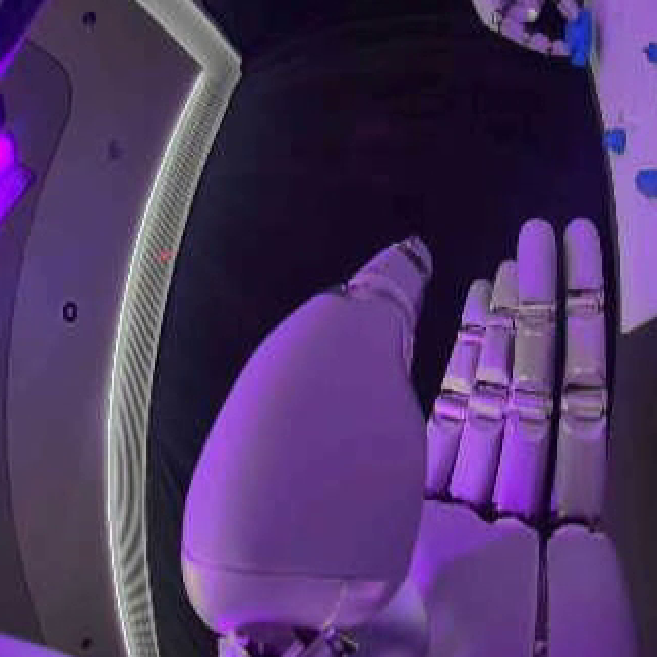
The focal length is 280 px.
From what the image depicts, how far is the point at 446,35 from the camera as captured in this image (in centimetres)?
70.8

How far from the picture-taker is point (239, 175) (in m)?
1.16

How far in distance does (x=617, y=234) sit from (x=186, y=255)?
1510mm

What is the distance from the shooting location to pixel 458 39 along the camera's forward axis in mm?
678

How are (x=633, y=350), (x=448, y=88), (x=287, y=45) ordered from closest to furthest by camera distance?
(x=633, y=350)
(x=448, y=88)
(x=287, y=45)

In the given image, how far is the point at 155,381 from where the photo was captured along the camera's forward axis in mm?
1291

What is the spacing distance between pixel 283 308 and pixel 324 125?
0.56m

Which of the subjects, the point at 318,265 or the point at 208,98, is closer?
the point at 318,265

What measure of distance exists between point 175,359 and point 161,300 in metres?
0.29

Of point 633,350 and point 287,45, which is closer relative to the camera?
point 633,350

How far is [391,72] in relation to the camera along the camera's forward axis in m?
0.81

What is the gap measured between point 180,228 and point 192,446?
0.87 meters

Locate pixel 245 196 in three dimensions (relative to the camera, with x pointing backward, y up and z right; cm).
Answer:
(-109.4, 43.2, -35.8)

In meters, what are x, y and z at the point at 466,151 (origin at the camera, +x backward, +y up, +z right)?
(-0.612, 0.385, 0.347)

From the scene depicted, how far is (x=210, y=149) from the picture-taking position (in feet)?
4.56

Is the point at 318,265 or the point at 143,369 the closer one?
the point at 318,265

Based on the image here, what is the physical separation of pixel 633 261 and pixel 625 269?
0.056 ft

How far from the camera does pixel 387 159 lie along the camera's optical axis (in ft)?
2.47

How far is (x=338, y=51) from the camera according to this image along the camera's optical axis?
0.99m

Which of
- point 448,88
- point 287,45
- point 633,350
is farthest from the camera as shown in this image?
point 287,45

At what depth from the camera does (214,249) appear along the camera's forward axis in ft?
3.75

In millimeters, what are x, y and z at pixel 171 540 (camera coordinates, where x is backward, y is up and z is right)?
(-1097, -783, -798)

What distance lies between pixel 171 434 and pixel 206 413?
1.009 feet
